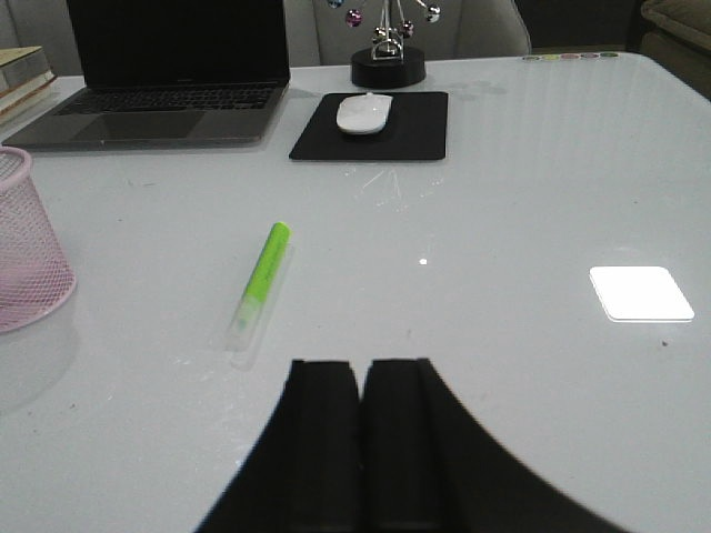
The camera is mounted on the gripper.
> Measure the straight-line distance from the spot at (108,341) to the spot at (131,365).
(A) 1.5 cm
(B) 6.9 cm
(C) 3.2 cm
C
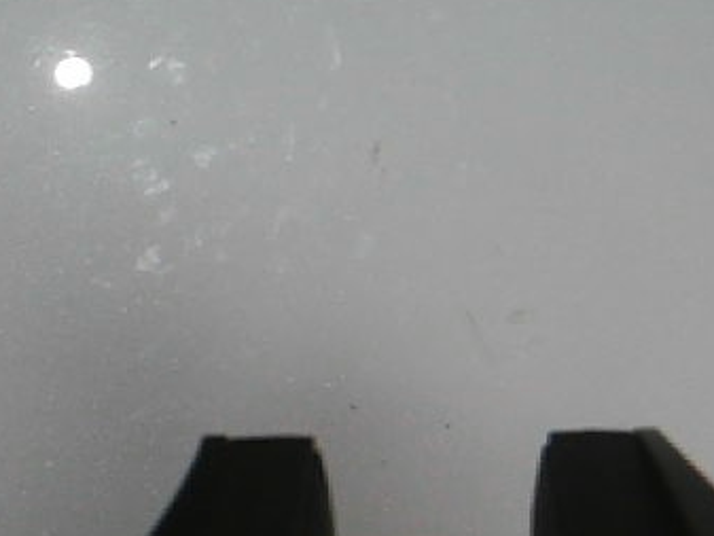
> Measure the straight-line distance from the spot at (293,528) to the spot at (513,465).
(A) 18.2 cm
(B) 29.5 cm
A
